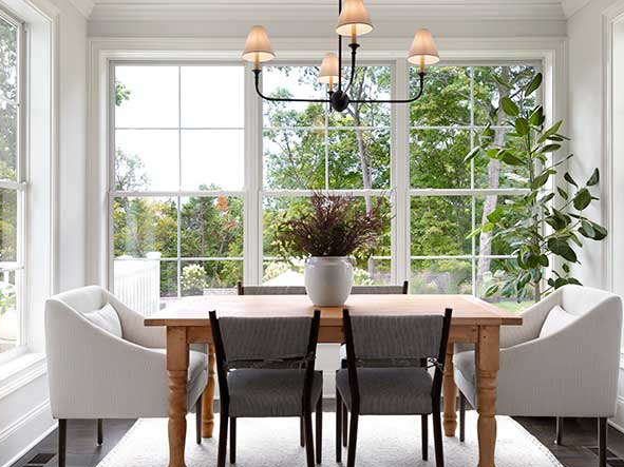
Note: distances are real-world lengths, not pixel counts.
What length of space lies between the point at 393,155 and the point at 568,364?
7.13ft

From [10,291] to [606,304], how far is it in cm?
317

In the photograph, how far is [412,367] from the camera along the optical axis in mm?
3063

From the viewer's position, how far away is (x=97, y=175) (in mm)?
4393

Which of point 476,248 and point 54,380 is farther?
point 476,248

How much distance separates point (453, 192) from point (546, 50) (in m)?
1.20

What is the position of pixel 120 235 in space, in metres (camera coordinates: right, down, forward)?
(-1.38, 0.02, 4.55)

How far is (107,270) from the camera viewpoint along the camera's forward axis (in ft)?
14.8

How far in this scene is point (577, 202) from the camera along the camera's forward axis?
3.79 m

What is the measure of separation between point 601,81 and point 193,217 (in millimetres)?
2901

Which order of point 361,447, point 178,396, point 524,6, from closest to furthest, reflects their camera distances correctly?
point 178,396
point 361,447
point 524,6

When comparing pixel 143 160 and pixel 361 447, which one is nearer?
pixel 361 447

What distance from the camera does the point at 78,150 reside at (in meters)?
4.23

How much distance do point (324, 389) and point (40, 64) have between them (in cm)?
275

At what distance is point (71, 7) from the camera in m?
4.12

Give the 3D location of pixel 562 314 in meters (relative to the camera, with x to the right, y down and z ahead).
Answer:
(1.32, 0.43, 3.17)

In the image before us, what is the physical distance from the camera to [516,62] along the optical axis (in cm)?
450

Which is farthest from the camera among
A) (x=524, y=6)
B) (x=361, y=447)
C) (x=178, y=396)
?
(x=524, y=6)

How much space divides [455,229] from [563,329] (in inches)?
69.5

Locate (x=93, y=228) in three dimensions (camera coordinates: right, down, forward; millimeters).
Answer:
(-1516, -35, 4379)

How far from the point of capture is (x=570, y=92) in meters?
4.28

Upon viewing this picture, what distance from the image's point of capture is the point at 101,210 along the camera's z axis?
4426 millimetres

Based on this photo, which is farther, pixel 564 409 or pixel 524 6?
pixel 524 6
